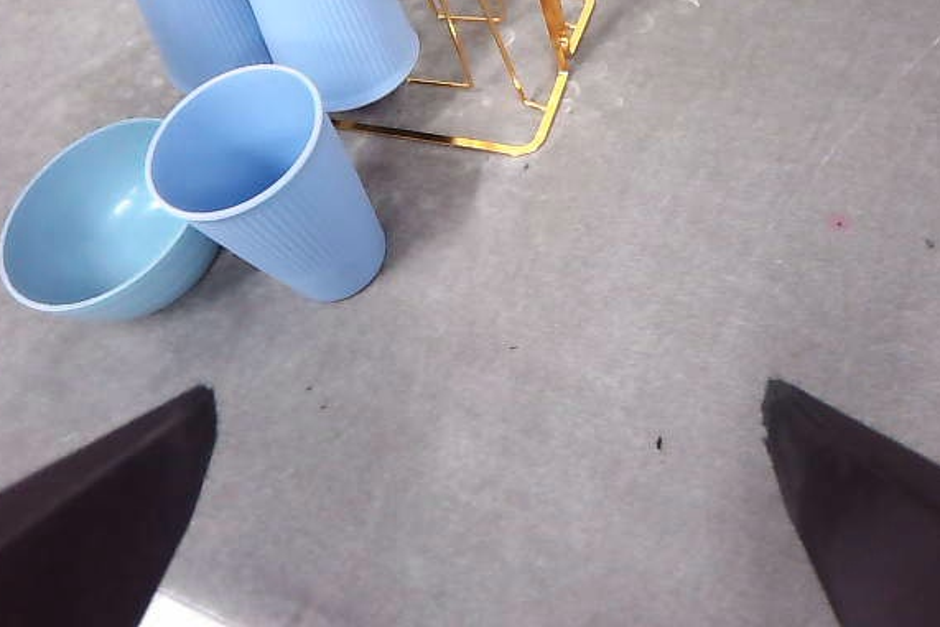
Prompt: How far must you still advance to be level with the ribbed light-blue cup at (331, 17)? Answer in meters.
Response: 0.277 m.

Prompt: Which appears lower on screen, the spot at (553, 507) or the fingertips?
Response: The spot at (553, 507).

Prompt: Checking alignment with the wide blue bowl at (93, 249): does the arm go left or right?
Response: Left.

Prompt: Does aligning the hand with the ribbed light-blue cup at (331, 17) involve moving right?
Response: Nope.

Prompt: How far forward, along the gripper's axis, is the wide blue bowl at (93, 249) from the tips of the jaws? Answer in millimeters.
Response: 293 mm.

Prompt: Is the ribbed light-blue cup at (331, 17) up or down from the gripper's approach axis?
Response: Up.

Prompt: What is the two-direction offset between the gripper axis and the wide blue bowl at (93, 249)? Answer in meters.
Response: Left by 0.228 m, down by 0.094 m.

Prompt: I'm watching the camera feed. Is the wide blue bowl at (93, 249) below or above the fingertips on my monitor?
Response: Above.

